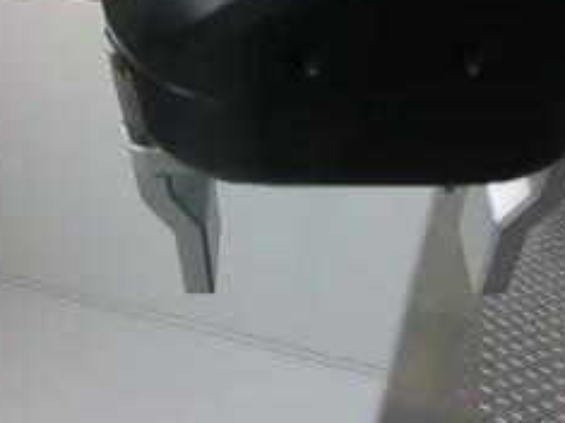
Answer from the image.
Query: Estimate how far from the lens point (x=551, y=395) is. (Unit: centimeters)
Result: That's 49.4 centimeters.
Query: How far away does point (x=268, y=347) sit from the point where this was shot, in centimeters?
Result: Maybe 159.9 centimeters.
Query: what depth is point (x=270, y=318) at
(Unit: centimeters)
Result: About 156.6 centimeters.
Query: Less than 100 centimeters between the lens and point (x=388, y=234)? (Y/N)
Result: N
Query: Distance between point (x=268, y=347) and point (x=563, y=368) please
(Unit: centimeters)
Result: Around 111.7 centimeters, point to point.
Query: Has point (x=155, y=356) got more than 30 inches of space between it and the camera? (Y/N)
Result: Y
